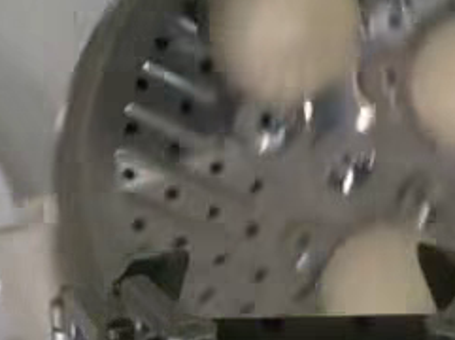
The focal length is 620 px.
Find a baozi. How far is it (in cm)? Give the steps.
Location: (286, 21)
Edges: (208, 23), (359, 23)
Apparent size = 359 - 208 = 151 px
Actual size ~ 7.3 cm
Depth = focal length * actual size / apparent size = 620 * 7.3 / 151 = 30.0 cm
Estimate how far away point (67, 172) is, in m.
0.27
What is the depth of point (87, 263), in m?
0.29
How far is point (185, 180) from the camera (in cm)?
32.9
